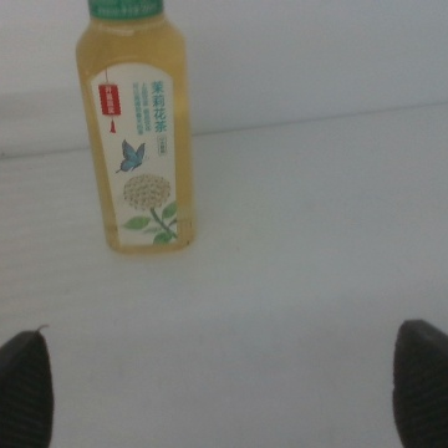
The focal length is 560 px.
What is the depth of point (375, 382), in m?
0.278
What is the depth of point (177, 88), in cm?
30.1
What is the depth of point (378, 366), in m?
0.286
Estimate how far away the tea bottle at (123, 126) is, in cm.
31.3
